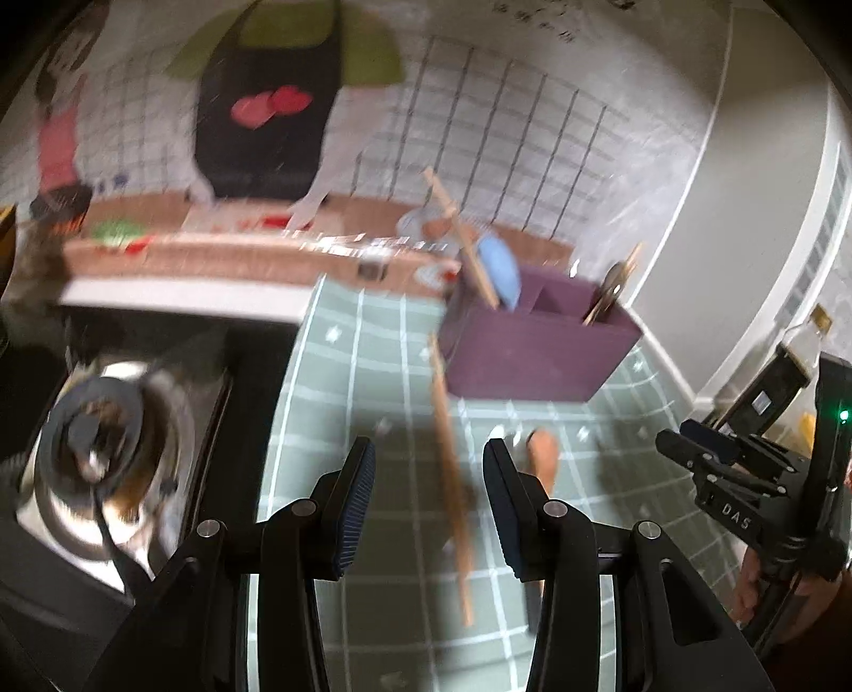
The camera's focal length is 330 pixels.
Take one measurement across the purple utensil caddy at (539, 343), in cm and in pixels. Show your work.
Physical size ≈ 13.0 cm
Edge pixels: (537, 400), (542, 268)
Size in the image = √((542 − 537)² + (400 − 268)²) = 132 px
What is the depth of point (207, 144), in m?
0.238
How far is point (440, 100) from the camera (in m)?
0.251
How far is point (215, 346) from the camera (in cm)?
21.4
